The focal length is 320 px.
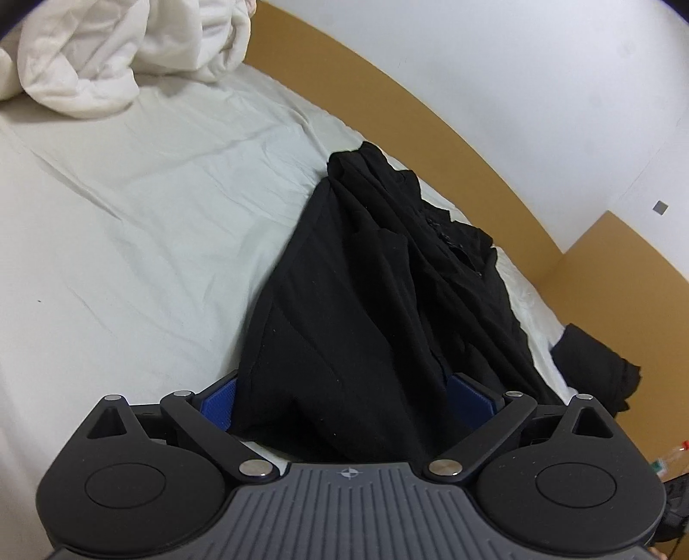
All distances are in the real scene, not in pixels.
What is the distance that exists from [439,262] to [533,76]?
100.5cm

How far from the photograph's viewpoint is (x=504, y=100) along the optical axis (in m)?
0.868

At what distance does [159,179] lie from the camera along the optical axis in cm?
21.4

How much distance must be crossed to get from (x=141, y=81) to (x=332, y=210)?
31.4 cm

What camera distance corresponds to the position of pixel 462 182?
1.061 metres

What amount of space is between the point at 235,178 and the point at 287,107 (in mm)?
498

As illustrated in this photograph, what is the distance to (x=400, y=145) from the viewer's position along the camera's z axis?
0.989 meters

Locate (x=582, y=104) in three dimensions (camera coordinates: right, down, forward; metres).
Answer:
(0.907, -0.727, 0.818)

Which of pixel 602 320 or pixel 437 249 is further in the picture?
pixel 602 320

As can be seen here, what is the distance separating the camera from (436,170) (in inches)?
40.84

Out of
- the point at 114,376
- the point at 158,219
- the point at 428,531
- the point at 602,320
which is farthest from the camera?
the point at 602,320

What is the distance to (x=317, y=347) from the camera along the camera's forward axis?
19.9 cm

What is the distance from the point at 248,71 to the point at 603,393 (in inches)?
49.44

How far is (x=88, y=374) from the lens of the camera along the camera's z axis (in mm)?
105

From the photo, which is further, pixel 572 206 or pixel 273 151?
pixel 572 206

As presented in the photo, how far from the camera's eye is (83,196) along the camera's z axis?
15.3 cm

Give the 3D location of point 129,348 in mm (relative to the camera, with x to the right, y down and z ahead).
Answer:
(-105, 26, 128)

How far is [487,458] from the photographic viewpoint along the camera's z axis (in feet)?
0.201

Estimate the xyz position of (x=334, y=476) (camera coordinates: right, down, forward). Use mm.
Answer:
(-2, 37, 57)

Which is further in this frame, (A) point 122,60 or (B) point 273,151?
(B) point 273,151

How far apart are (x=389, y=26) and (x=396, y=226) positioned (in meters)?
0.844

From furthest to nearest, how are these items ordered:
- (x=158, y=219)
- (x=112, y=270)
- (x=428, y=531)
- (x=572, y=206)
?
(x=572, y=206) > (x=158, y=219) > (x=112, y=270) > (x=428, y=531)

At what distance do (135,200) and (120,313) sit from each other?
0.097 meters
